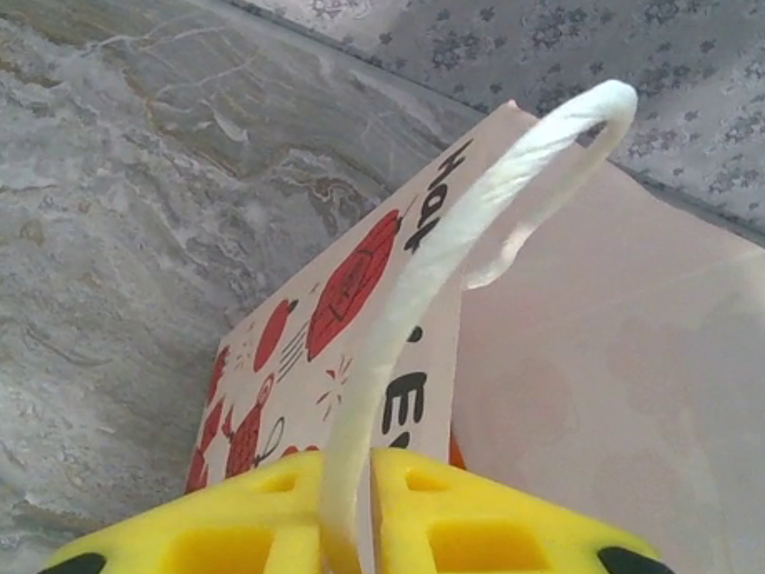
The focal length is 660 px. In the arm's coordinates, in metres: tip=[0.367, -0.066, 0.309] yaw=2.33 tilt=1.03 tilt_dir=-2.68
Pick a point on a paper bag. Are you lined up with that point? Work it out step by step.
Paper bag: pixel (635, 377)
Spot straight below the gripper: (86, 569)
Error right in the picture ≈ 0.174 m
Error up in the picture ≈ 0.065 m
Picture right, in the arm's axes = (cos(yaw), sin(yaw)) = (cos(2.33), sin(2.33)) = (-0.688, 0.725)
Picture up, in the arm's axes = (-sin(yaw), cos(yaw)) = (-0.725, -0.688)
Move = error right × picture right + error up × picture up = 0.174 × (-0.688, 0.725) + 0.065 × (-0.725, -0.688) = (-0.167, 0.081) m
Goal = tip + move = (0.367, -0.066) + (-0.167, 0.081) = (0.200, 0.015) m
Length of the move = √((-0.167)² + 0.081²) = 0.186 m
Lined up (within 0.02 m)? 0.186 ≥ 0.02, so no
